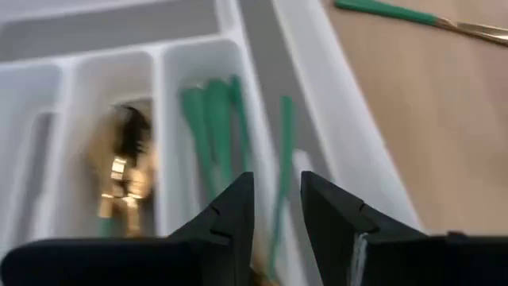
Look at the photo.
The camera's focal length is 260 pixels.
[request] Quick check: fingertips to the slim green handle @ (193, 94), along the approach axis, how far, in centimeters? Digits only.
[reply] 9.5
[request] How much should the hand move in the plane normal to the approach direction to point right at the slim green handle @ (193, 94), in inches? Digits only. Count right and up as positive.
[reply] -2.2, 0.9
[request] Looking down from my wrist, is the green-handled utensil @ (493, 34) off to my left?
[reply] no
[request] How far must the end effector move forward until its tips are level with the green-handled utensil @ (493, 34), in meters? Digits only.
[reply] 0.175
